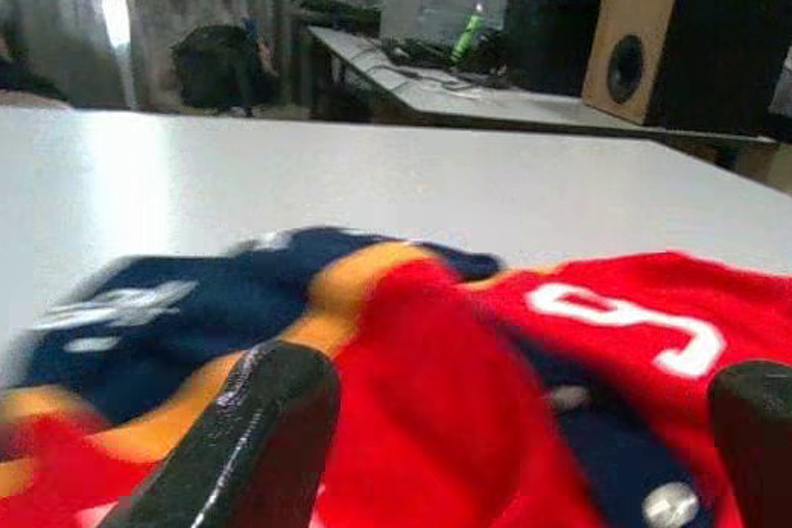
Question: Check whether the width of the white button @ 672,504 is under 3 centimeters. True or false?
Answer: True

